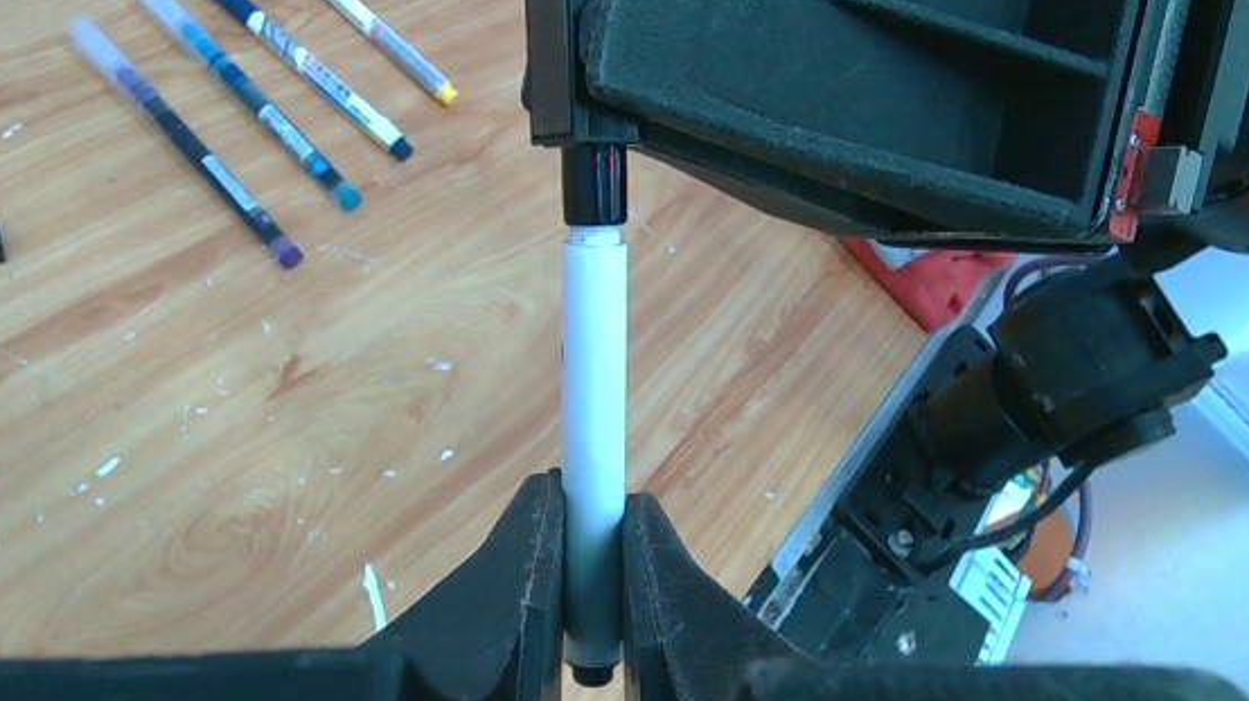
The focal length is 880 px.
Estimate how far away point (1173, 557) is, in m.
0.56
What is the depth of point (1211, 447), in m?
0.65
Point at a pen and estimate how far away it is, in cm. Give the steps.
Pixel: (93, 43)
Edges: (73, 21), (295, 264)
Apparent size = sqrt((295 - 73)^2 + (264 - 21)^2) = 329 px
True size ≈ 14.8 cm
Distance from the camera = focal length * true size / apparent size = 880 * 14.8 / 329 = 39.6 cm
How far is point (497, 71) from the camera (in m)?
0.49
